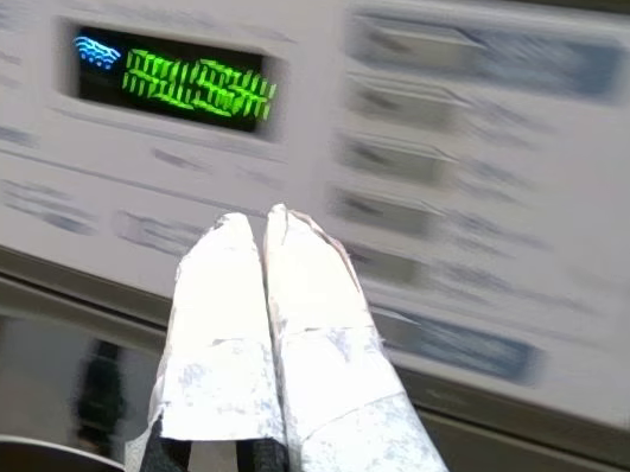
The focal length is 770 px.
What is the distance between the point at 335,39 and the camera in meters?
0.223

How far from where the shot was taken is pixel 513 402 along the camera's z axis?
0.782 ft

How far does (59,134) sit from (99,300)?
0.207ft

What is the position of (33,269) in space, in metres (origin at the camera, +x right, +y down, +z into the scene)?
(-0.109, 0.013, 0.285)

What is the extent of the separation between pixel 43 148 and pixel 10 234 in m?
0.040

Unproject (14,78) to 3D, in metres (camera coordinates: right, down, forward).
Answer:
(-0.107, -0.056, 0.263)

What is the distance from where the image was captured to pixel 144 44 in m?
0.243

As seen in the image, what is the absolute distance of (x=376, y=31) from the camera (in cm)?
21.9

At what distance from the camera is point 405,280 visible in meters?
0.238

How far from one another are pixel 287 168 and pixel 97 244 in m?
0.080

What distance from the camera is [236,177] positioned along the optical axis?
9.72 inches

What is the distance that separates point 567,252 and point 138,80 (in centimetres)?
14.0

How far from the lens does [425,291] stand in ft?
0.776

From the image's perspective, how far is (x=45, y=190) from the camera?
10.76 inches

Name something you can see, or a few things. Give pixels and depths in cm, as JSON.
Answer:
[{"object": "green display", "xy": [177, 81], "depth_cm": 24.3}]
